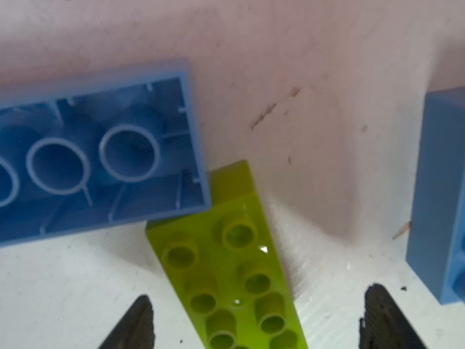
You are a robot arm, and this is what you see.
After a vertical cut through the gripper's center, which piece, left or right, should I keep to get rid of the upturned blue lego seen at [41, 158]?
Answer: right
Which of the upturned blue lego seen at [41, 158] or the lime green lego seen at [232, 280] would a right-to-left scan of the image pass over second?
Answer: the upturned blue lego
